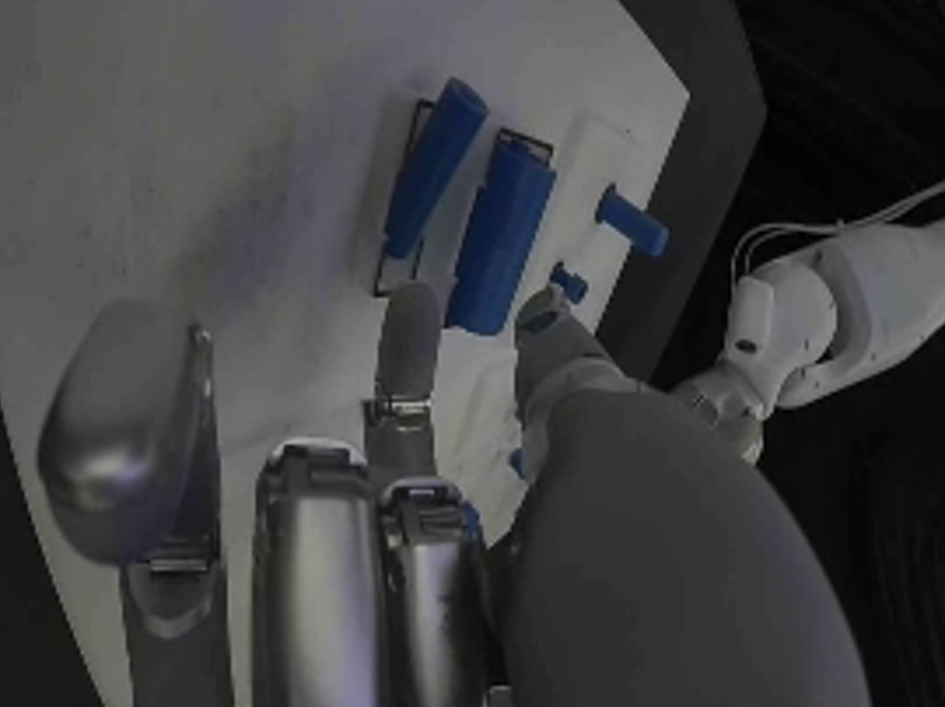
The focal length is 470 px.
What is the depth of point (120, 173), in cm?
8.5
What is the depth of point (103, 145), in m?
0.08
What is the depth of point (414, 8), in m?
0.12
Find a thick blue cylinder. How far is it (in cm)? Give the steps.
Location: (460, 110)
Edges: (385, 250), (471, 90)
Apparent span = √((471 - 385)² + (250 - 90)²) = 182 px
Physical span ≈ 5.0 cm
Depth = focal length · physical span / apparent span = 470 · 5.0 / 182 = 12.9 cm
